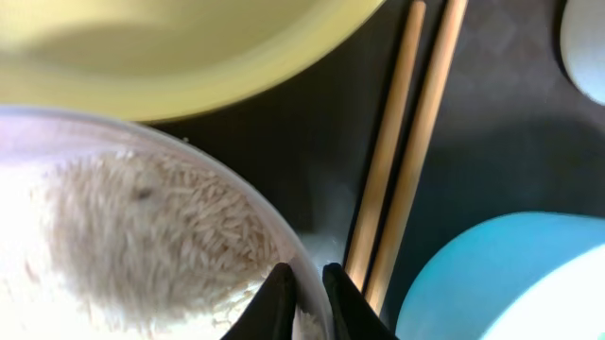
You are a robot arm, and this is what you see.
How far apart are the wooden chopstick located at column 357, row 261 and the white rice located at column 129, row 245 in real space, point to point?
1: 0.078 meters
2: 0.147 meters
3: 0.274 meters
1: 0.078 meters

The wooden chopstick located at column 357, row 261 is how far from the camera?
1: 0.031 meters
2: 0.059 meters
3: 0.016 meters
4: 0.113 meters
4: 0.113 meters

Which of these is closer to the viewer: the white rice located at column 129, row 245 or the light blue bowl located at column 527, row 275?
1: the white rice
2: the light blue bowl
2: the light blue bowl

